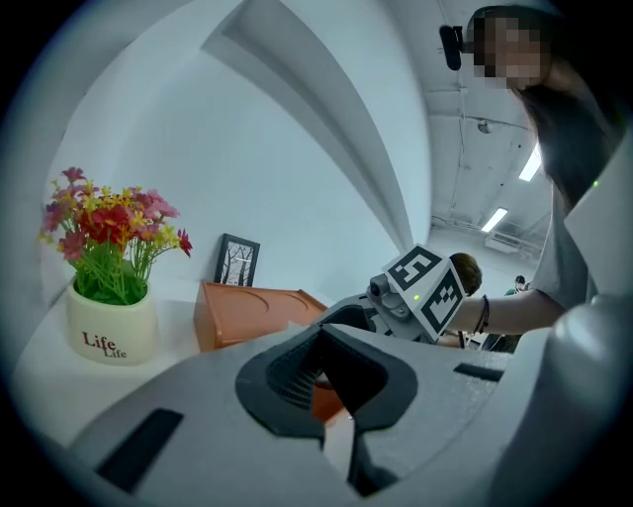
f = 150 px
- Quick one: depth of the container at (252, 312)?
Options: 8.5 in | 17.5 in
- 8.5 in
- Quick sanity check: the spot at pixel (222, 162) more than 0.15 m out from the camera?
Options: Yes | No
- Yes
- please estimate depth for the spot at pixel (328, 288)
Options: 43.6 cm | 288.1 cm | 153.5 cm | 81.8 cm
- 81.8 cm
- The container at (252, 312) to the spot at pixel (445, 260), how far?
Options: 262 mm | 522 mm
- 262 mm
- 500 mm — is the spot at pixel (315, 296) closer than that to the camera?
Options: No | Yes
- No
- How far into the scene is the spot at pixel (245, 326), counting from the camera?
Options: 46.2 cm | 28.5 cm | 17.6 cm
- 17.6 cm
